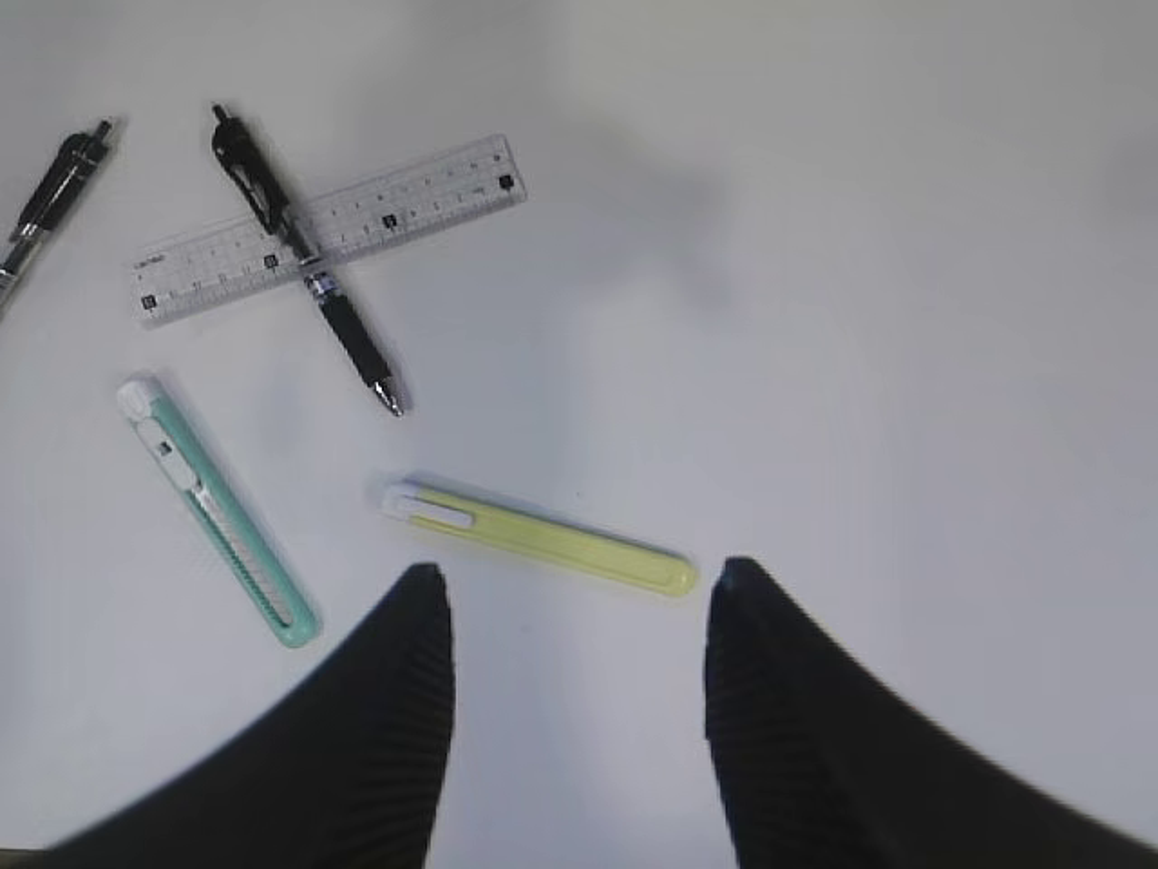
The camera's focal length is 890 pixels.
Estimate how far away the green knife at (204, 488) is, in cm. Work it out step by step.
Actual size ≈ 12.7 cm
Endpoints: (132, 380), (305, 641)
Size in the image = √((305 − 132)² + (641 − 380)²) = 313 px
Distance = focal length × actual size / size in the image = 890 × 12.7 / 313 = 36.1 cm
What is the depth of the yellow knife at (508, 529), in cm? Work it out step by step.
Actual size ≈ 12.8 cm
Endpoints: (385, 496), (694, 580)
Size in the image = √((694 − 385)² + (580 − 496)²) = 320 px
Distance = focal length × actual size / size in the image = 890 × 12.8 / 320 = 35.6 cm
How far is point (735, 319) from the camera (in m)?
0.357
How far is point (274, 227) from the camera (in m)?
0.360
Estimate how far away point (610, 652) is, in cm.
36.1
